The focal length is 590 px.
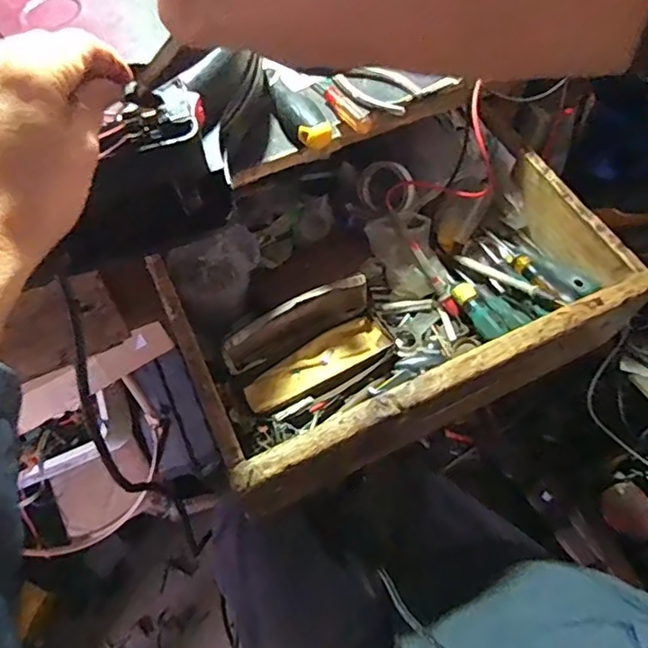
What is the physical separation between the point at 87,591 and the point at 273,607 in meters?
0.580

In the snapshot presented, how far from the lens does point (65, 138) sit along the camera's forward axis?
0.249 m

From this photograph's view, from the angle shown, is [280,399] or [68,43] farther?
[280,399]

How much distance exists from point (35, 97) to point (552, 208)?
49.2 cm

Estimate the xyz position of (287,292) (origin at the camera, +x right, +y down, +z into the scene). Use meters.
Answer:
(-0.039, -0.033, 0.603)

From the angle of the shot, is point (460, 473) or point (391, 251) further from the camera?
point (460, 473)

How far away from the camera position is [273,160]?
0.471m

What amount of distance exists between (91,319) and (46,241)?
32.4 cm

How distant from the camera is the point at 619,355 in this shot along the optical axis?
803mm

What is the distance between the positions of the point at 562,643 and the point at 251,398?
30.2cm

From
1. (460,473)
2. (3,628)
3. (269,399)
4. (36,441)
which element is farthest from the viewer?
(460,473)

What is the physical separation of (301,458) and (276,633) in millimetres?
252

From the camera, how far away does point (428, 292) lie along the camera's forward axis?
23.91 inches

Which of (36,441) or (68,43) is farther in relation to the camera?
(36,441)

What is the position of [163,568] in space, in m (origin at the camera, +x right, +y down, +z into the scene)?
(-0.290, 0.433, 1.082)

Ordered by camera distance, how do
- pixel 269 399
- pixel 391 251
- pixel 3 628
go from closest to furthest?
1. pixel 3 628
2. pixel 269 399
3. pixel 391 251

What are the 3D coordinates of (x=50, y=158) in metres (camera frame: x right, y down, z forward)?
(-0.121, -0.073, 0.245)

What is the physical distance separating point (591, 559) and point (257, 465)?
80.8 centimetres

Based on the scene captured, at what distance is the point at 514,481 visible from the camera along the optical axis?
3.628 ft

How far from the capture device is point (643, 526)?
2.822ft

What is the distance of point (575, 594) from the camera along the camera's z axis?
1.760 ft

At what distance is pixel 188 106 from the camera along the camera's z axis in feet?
1.122

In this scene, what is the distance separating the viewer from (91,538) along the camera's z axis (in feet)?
3.085
